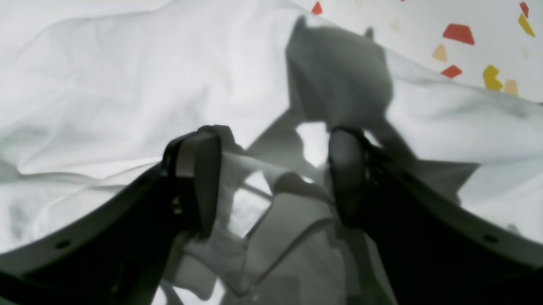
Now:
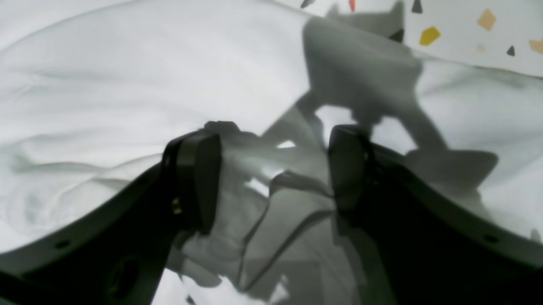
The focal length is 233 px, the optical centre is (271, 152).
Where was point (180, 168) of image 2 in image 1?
on the gripper
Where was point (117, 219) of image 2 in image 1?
on the gripper
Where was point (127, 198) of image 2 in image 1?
on the gripper
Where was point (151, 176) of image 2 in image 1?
on the gripper
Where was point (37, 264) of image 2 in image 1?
on the gripper
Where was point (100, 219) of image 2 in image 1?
on the gripper
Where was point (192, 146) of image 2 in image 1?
on the gripper
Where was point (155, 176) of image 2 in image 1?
on the gripper
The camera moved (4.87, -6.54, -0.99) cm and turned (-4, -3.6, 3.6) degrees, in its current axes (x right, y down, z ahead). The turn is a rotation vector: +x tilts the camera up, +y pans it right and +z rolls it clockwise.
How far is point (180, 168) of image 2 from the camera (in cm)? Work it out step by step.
Same point in image 1: it moves with the camera, so can't triangulate
Depth ≈ 7.9 cm
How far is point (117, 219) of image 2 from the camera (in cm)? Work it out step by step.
Same point in image 1: it moves with the camera, so can't triangulate
Depth ≈ 6.0 cm
